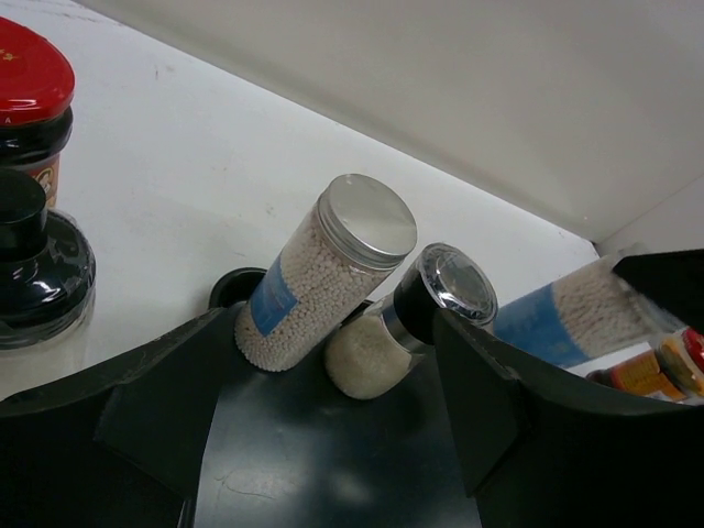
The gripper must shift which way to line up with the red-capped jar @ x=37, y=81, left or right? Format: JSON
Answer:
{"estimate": "left"}
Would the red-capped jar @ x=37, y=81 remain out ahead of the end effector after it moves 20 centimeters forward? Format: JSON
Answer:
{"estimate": false}
